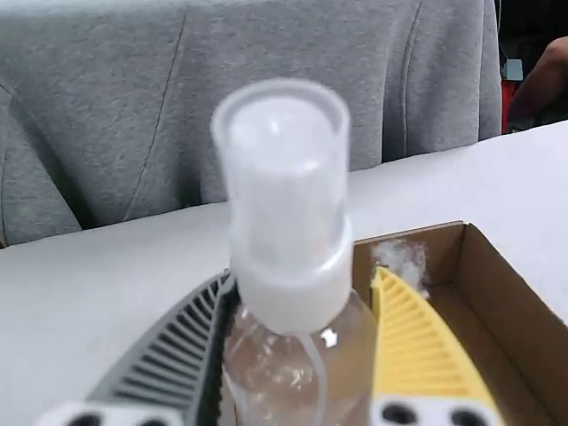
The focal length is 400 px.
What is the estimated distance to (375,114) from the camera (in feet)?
1.379

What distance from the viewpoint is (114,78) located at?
333 mm

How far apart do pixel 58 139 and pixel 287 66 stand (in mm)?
213

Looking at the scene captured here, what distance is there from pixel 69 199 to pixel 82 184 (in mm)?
26

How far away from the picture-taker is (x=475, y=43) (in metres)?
0.414

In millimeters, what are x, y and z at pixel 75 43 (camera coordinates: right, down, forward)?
(-165, -136, 318)

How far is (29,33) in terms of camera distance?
0.307m

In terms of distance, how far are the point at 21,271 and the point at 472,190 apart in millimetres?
466

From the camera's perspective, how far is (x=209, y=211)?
0.447 meters

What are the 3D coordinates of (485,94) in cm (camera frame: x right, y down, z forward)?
(23.0, -13.9, 46.0)

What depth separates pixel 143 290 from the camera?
351mm

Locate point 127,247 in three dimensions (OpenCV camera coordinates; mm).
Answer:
(-159, 31, 408)

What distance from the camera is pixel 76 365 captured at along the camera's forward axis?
0.291 meters

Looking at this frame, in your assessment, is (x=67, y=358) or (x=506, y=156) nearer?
(x=67, y=358)

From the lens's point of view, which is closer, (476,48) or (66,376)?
(66,376)

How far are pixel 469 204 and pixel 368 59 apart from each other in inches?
6.94

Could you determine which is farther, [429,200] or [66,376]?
[429,200]

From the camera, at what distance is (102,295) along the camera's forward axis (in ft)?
1.154

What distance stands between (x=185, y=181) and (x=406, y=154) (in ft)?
0.862

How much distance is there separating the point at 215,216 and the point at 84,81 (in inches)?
7.02

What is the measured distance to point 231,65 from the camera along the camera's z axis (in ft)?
1.131
